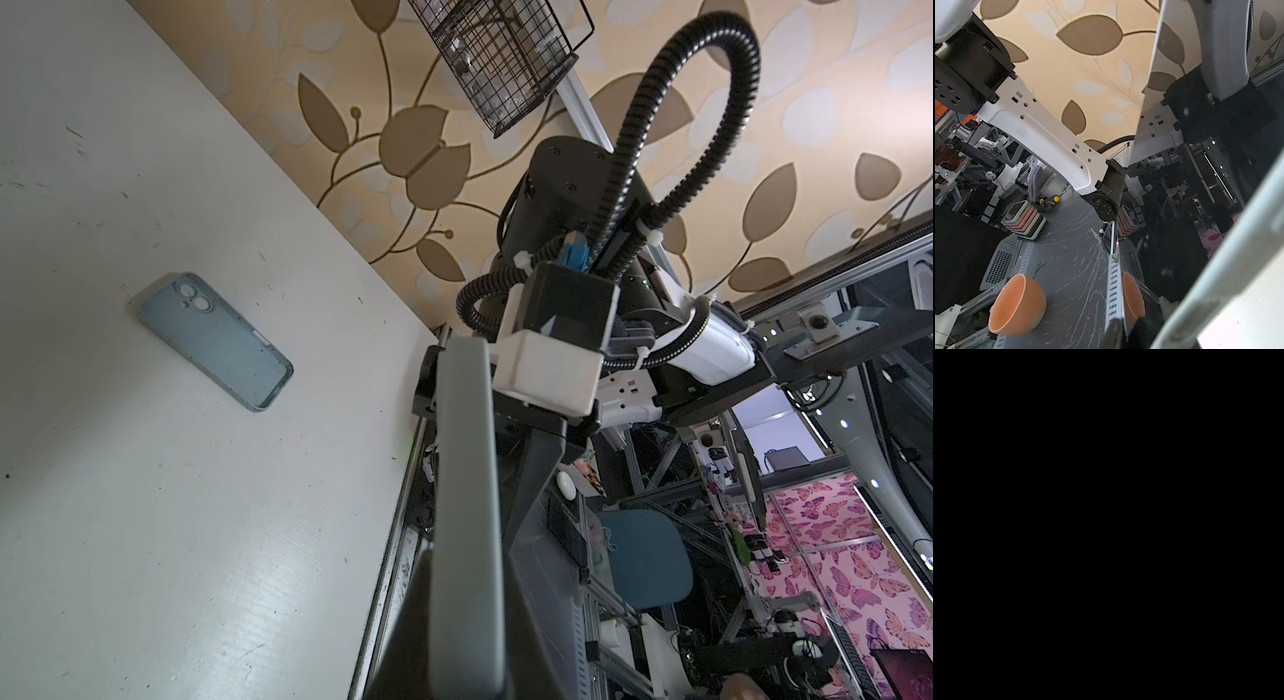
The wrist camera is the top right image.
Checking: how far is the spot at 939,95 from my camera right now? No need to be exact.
37 centimetres
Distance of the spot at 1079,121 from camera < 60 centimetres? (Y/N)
N
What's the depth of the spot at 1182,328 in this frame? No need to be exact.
6 centimetres
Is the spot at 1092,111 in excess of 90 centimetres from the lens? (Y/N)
N
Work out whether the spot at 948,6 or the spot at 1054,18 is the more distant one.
the spot at 1054,18
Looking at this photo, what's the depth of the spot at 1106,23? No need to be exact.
59 centimetres
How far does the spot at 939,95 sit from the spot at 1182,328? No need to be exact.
40 centimetres
